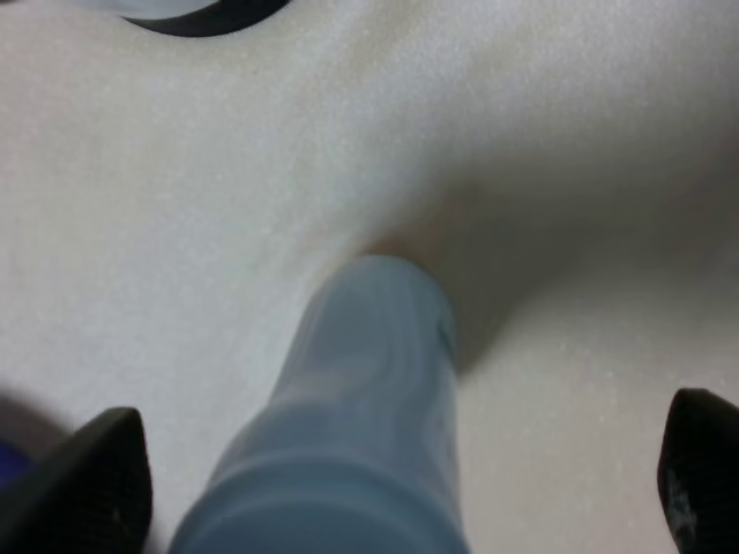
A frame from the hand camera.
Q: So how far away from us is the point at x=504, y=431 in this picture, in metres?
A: 0.203 metres
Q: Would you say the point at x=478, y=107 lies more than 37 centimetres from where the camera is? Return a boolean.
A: false
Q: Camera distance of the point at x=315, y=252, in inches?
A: 7.8 inches
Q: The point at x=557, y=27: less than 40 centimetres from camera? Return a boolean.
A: true
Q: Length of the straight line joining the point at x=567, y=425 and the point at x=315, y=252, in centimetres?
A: 8.7 centimetres
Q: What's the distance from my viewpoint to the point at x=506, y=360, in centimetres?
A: 19.8 centimetres
